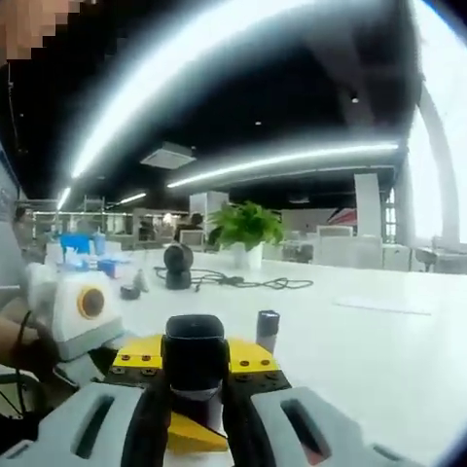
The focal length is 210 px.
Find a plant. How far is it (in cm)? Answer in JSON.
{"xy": [249, 224], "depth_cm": 86.5}
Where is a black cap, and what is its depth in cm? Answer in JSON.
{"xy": [269, 318], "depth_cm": 22.2}
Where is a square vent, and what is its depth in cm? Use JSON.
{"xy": [171, 156], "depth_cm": 354.6}
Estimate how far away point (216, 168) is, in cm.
428.9
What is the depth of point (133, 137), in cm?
301.4
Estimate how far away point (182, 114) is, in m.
2.47
